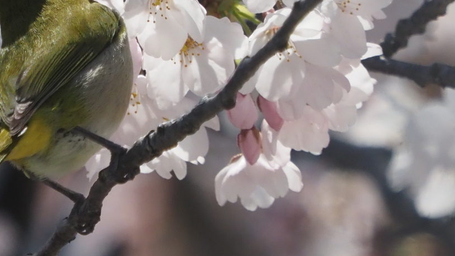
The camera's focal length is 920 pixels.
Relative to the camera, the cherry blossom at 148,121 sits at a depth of 32.1 cm.
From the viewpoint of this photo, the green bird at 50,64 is 33.5 cm away.
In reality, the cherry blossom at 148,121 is 3.7 cm wide.
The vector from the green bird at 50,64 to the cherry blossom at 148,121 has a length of 4.3 cm.
